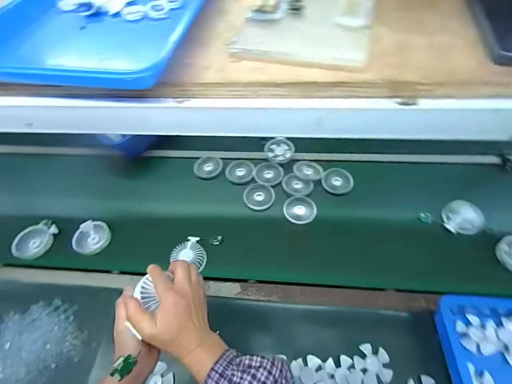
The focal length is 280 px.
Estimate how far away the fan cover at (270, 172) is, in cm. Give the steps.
Edge pixels: (254, 174), (284, 174)
Real size: about 9.5 cm
Size in pixels = 284 - 254 = 30 px
Depth = focal length * real size / size in pixels = 280 * 9.5 / 30 = 88.7 cm
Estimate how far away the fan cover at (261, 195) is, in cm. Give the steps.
Edge pixels: (242, 197), (275, 197)
Real size: about 9.5 cm
Size in pixels = 275 - 242 = 33 px
Depth = focal length * real size / size in pixels = 280 * 9.5 / 33 = 80.6 cm
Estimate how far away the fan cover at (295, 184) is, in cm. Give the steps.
Edge pixels: (281, 184), (313, 184)
Real size: about 9.7 cm
Size in pixels = 313 - 281 = 32 px
Depth = focal length * real size / size in pixels = 280 * 9.7 / 32 = 84.9 cm
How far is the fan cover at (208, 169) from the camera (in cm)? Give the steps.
Edge pixels: (193, 167), (223, 167)
Real size: about 9.7 cm
Size in pixels = 223 - 193 = 30 px
Depth = focal length * real size / size in pixels = 280 * 9.7 / 30 = 90.5 cm
